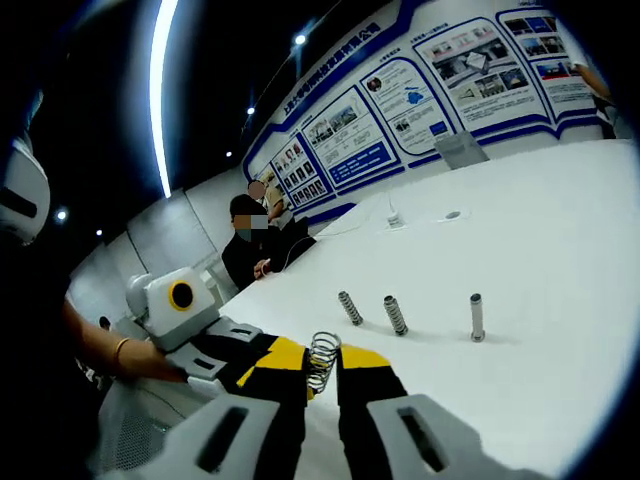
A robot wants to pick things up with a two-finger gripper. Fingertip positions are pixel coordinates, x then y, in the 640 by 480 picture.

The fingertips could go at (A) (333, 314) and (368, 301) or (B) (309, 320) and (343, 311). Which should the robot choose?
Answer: A

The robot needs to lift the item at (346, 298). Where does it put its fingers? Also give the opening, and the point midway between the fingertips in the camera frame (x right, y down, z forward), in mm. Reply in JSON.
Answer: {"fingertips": [[336, 312], [366, 306]], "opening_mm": 50, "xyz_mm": [39, 90, 295]}

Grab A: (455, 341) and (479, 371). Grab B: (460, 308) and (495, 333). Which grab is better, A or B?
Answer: B

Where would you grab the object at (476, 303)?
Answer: [[469, 311], [486, 328]]

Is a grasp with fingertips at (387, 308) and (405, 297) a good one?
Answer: No

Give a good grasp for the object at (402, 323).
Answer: [[383, 323], [409, 311]]

